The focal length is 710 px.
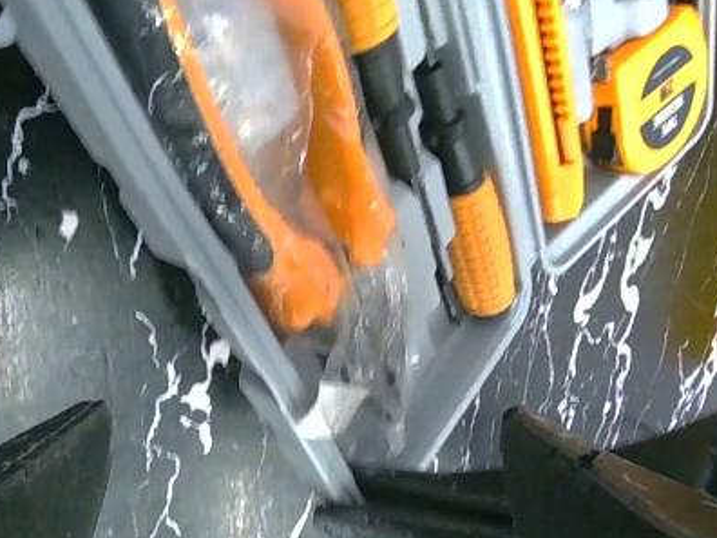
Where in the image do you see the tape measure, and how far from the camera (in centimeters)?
[654,91], 28.3 centimeters

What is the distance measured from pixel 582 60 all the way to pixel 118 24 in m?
0.180

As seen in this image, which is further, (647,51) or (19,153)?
(647,51)

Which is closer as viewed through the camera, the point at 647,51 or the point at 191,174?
the point at 191,174

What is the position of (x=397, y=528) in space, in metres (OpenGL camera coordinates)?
(0.010, -0.070, -0.186)

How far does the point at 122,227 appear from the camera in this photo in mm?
185

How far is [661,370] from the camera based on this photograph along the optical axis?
18.00 inches

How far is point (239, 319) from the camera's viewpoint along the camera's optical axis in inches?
6.23

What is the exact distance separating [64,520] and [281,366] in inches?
2.62

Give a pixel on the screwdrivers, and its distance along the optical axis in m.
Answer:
(480,243), 0.238 m

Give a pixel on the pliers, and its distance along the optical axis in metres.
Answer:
[346, 180], 0.176 metres

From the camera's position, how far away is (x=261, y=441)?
0.243m

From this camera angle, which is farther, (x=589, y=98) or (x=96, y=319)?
(x=589, y=98)

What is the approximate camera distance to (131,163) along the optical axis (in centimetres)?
12.8

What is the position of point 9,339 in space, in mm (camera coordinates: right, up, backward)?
(-89, -18, -173)

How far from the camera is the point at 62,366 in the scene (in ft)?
0.607

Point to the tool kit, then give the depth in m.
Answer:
[507,326], 0.266 m

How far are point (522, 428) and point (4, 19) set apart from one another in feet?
0.456

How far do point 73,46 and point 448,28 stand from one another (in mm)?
115

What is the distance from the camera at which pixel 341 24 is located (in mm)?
176

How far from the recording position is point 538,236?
269 mm
